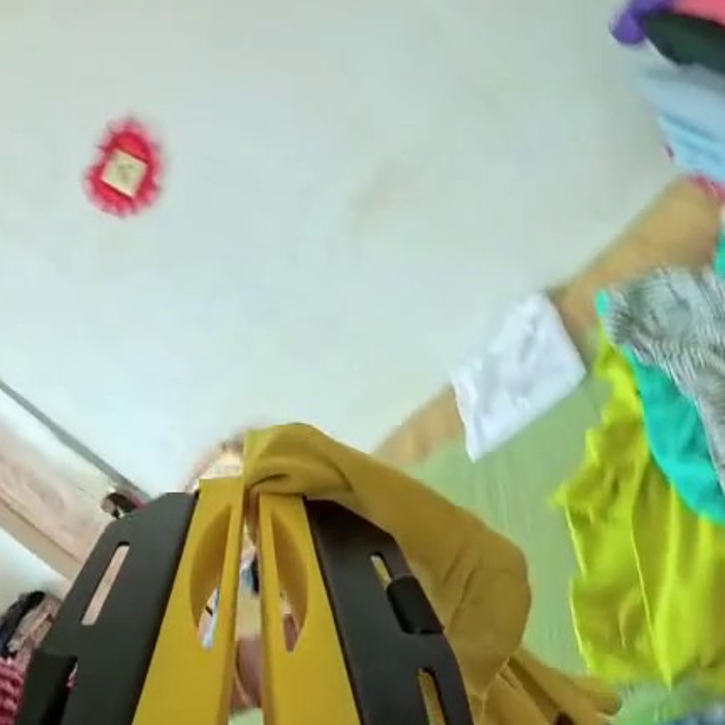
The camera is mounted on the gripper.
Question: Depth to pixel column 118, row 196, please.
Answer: 1.31m.

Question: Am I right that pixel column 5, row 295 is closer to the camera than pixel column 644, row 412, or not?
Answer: No.

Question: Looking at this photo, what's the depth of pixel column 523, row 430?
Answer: 0.97m.

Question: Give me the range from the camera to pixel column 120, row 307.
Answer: 1.47m.

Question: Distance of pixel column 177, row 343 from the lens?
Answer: 1.50m.

